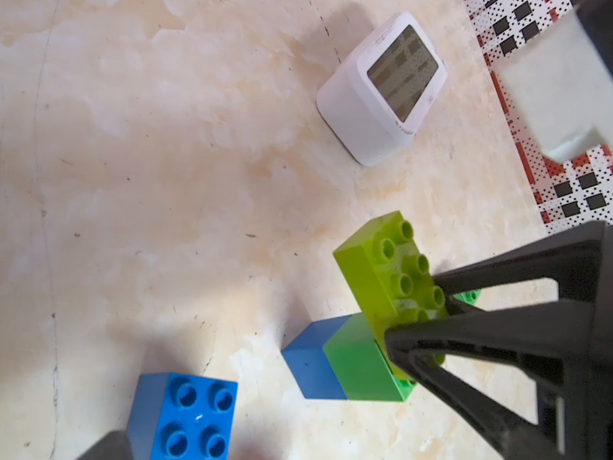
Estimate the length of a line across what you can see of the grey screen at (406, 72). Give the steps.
Real span ≈ 4.8 cm
Edges: (383, 52), (425, 89)
Span in pixels = √((425 − 383)² + (89 − 52)²) = 56 px
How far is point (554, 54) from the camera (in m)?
0.094
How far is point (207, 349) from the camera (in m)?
0.208
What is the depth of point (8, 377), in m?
0.154
